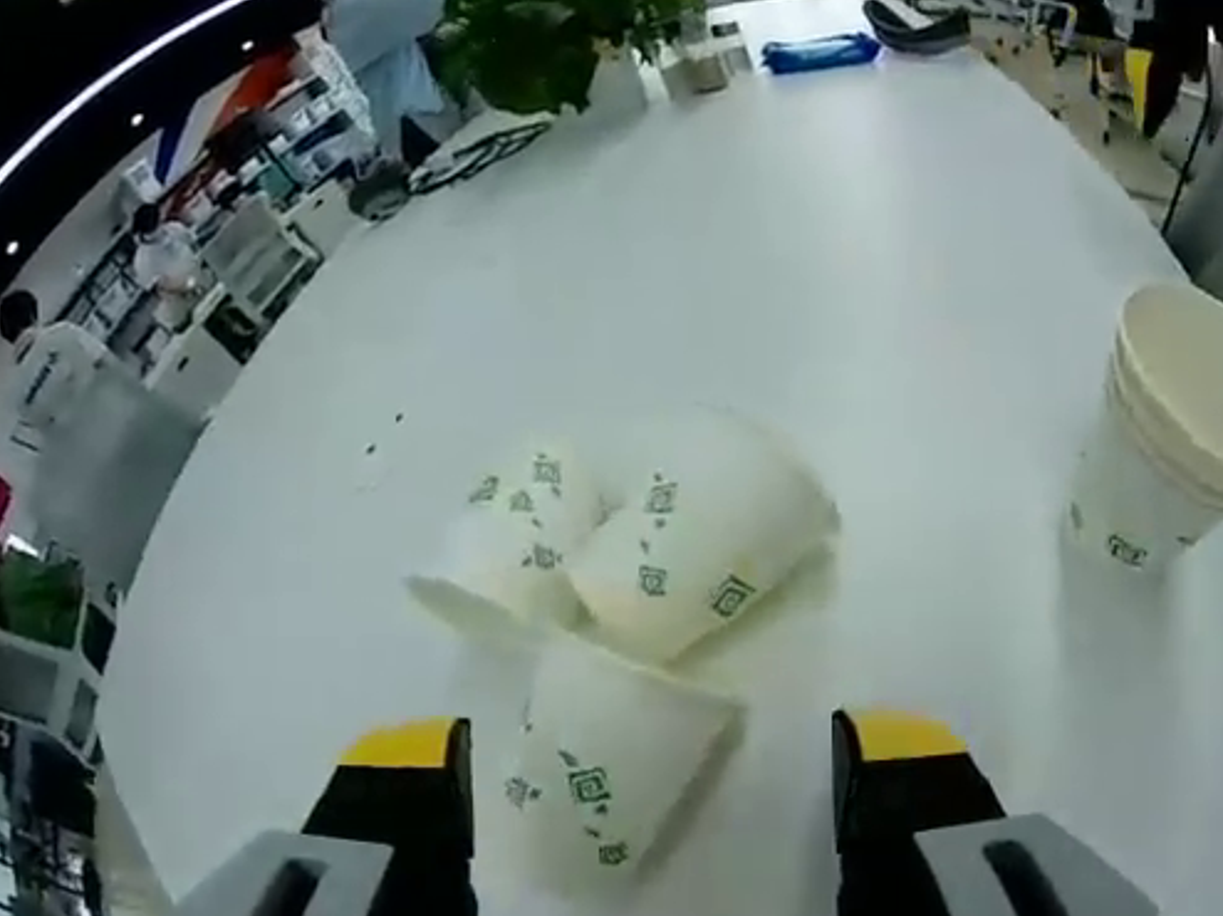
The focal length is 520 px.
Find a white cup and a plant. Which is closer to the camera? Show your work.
White cup: at (724, 508), depth: about 17.3 cm
Plant: at (526, 43), depth: about 47.6 cm
Compare the depths: 17.3 < 47.6
Closer to the camera: white cup
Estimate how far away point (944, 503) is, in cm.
19.8
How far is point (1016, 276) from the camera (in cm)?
24.5
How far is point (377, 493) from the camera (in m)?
0.341
